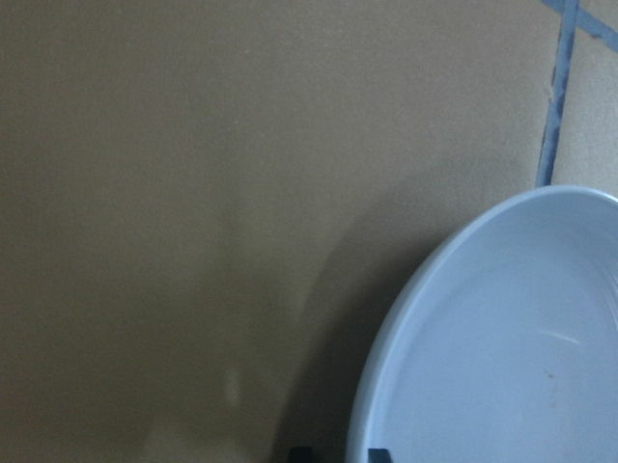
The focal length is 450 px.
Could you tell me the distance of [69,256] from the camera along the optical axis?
12.3cm

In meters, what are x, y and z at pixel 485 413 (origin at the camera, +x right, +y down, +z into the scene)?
(0.072, 0.074, 0.184)

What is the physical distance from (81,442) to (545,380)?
7.28 inches

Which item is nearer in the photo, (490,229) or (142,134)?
(142,134)

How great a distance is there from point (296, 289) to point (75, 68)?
0.093 meters

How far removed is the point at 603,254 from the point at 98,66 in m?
0.216

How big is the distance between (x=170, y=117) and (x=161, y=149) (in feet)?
0.033

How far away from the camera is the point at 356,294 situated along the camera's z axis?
0.534 ft

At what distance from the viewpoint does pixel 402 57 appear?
0.170 meters

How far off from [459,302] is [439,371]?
0.028m

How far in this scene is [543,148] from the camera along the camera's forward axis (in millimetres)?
204

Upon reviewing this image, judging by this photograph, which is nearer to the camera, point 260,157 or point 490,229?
point 260,157

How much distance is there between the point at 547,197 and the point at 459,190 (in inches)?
1.34

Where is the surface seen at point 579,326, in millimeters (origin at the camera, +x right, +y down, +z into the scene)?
(126, 43, 209)

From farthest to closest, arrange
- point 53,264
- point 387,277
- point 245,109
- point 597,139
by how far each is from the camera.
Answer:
point 597,139, point 387,277, point 245,109, point 53,264

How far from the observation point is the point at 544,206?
0.595 feet

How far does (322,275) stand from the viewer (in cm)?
15.7

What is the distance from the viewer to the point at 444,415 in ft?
0.572

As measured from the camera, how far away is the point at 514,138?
19.6 cm

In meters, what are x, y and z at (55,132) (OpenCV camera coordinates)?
(-0.069, -0.028, 0.121)

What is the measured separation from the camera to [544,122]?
204 millimetres

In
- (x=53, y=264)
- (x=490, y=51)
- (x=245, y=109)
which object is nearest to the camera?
(x=53, y=264)
